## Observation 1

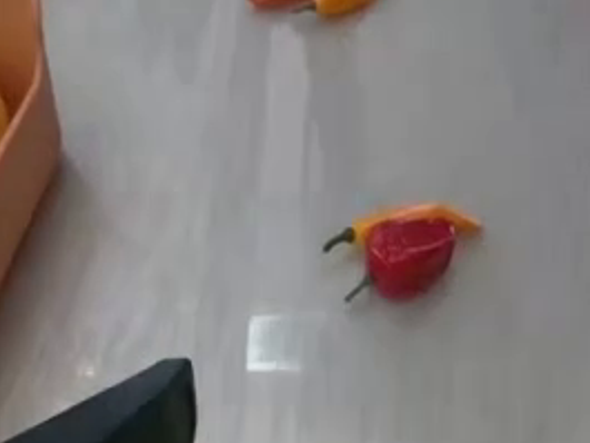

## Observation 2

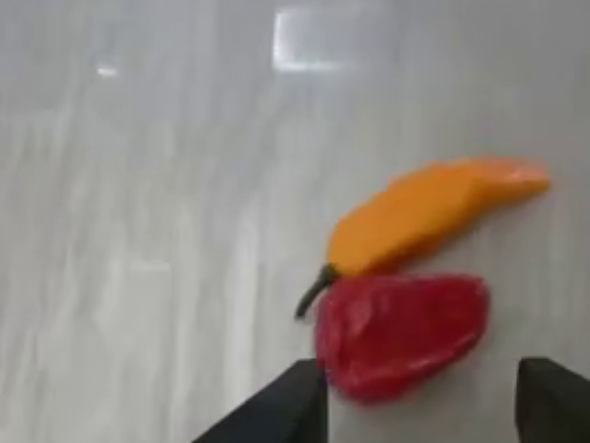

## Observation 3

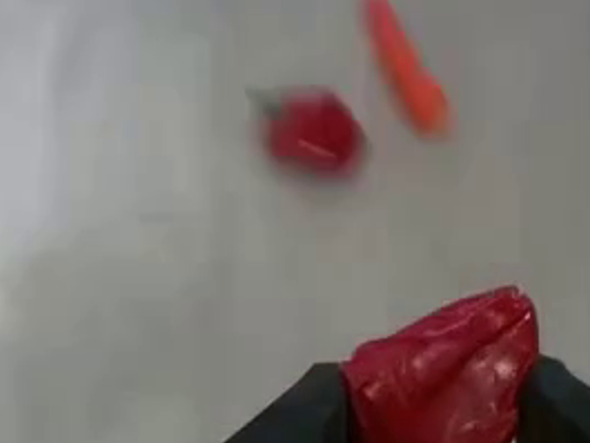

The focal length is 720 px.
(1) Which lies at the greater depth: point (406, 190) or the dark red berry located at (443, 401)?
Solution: point (406, 190)
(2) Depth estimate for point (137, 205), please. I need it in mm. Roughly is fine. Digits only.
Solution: 239
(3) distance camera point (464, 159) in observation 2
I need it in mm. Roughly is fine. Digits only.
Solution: 168
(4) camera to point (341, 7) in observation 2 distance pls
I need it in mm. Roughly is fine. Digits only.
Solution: 186
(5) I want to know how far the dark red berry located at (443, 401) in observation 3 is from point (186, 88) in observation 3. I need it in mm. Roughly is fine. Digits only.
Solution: 176
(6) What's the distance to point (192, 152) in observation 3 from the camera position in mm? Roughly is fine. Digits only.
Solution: 247
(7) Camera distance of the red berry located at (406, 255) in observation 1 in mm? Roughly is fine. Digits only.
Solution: 265
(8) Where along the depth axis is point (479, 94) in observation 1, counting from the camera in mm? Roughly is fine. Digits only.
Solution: 350
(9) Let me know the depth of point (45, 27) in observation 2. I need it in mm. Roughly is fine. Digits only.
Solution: 197
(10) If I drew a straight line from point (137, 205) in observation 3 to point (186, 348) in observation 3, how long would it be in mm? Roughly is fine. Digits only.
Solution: 49
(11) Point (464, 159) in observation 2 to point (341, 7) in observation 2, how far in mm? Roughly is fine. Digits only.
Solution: 51
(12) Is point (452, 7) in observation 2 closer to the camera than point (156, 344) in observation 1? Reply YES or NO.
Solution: YES
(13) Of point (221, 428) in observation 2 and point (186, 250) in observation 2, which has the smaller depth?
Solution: point (221, 428) in observation 2
